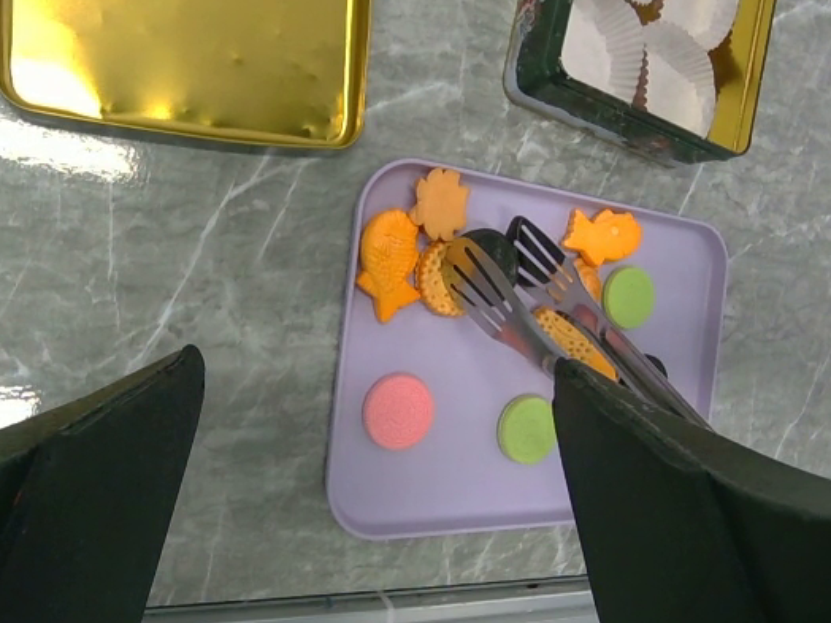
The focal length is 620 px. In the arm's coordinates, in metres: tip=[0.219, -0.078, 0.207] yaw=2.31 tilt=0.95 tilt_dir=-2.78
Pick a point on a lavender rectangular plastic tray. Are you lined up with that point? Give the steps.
Lavender rectangular plastic tray: at (454, 484)
Where the gripper would land, going straight down: (220, 320)
Error right in the image: about 0.143 m
Error up in the image: about -0.106 m
Image right, in the arm's axes = (cos(yaw), sin(yaw)) = (cos(2.31), sin(2.31)) = (-0.674, 0.739)
Image up, in the arm's axes = (-sin(yaw), cos(yaw)) = (-0.739, -0.674)
Move = error right * image right + error up * image up = 0.143 * (-0.674, 0.739) + (-0.106) * (-0.739, -0.674) = (-0.018, 0.177) m
New position = tip + move = (0.219, -0.078) + (-0.018, 0.177) = (0.201, 0.099) m
Length of the move = sqrt((-0.018)^2 + 0.177^2) = 0.178 m
Lined up (within 0.02 m)? 0.178 >= 0.02, so no
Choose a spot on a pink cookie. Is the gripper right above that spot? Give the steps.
Pink cookie: at (400, 401)
Where the gripper would land, going straight down: (220, 320)
Error right in the image: about 0.101 m
Error up in the image: about -0.049 m
Image right, in the arm's axes = (cos(yaw), sin(yaw)) = (cos(2.31), sin(2.31)) = (-0.674, 0.739)
Image up, in the arm's axes = (-sin(yaw), cos(yaw)) = (-0.739, -0.674)
Move = error right * image right + error up * image up = 0.101 * (-0.674, 0.739) + (-0.049) * (-0.739, -0.674) = (-0.032, 0.108) m
New position = tip + move = (0.219, -0.078) + (-0.032, 0.108) = (0.187, 0.030) m
Length of the move = sqrt((-0.032)^2 + 0.108^2) = 0.113 m
Lined up (within 0.02 m)? 0.113 >= 0.02, so no
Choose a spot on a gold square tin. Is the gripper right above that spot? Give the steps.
Gold square tin: at (210, 24)
Where the gripper would land, going straight down: (220, 320)
Error right in the image: about -0.008 m
Error up in the image: about 0.151 m
Image right, in the arm's axes = (cos(yaw), sin(yaw)) = (cos(2.31), sin(2.31)) = (-0.674, 0.739)
Image up, in the arm's axes = (-sin(yaw), cos(yaw)) = (-0.739, -0.674)
Move = error right * image right + error up * image up = -0.008 * (-0.674, 0.739) + 0.151 * (-0.739, -0.674) = (-0.106, -0.108) m
New position = tip + move = (0.219, -0.078) + (-0.106, -0.108) = (0.113, -0.186) m
Length of the move = sqrt((-0.106)^2 + (-0.108)^2) = 0.151 m
Lined up (within 0.02 m)? 0.151 >= 0.02, so no
